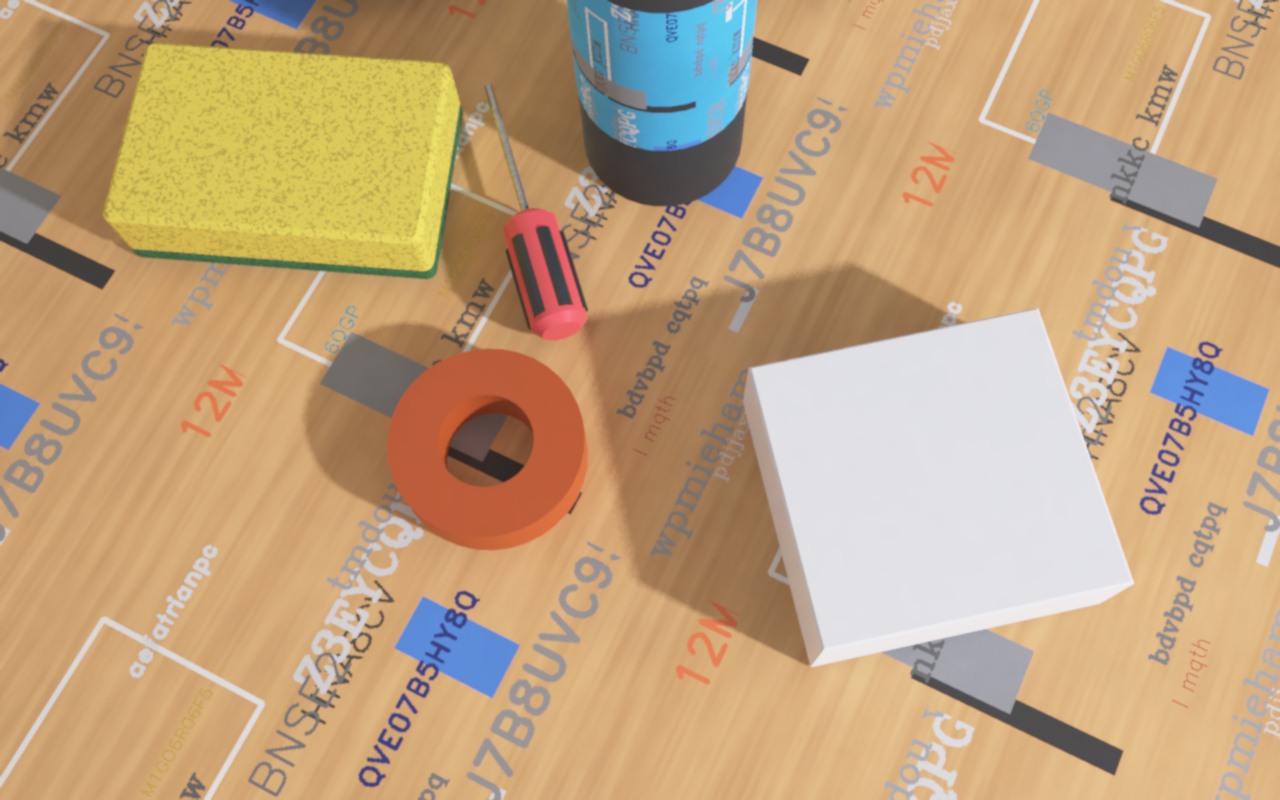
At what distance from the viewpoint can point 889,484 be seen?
396 mm

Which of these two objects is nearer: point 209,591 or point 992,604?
point 992,604

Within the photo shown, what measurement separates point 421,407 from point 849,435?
0.465 feet

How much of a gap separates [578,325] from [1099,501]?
0.592 ft

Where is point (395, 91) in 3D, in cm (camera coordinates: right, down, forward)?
(-8.7, -11.0, 45.2)

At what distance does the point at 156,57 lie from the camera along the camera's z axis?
459 mm

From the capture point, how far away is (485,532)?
1.343ft

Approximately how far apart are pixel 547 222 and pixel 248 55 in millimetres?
126

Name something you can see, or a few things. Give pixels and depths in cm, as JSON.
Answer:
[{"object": "box", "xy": [930, 487], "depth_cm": 39.5}]

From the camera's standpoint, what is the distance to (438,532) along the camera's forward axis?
0.420 metres

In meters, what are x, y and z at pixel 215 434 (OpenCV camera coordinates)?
(-0.149, 0.012, 0.443)

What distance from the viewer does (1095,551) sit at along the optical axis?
0.387 metres

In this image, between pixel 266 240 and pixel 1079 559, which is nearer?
pixel 1079 559

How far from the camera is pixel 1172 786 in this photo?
39.7 centimetres

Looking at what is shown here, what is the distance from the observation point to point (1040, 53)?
1.601ft

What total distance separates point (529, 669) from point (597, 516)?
2.19 inches

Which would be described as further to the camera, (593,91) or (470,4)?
(470,4)

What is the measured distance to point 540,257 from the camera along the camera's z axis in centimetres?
44.0
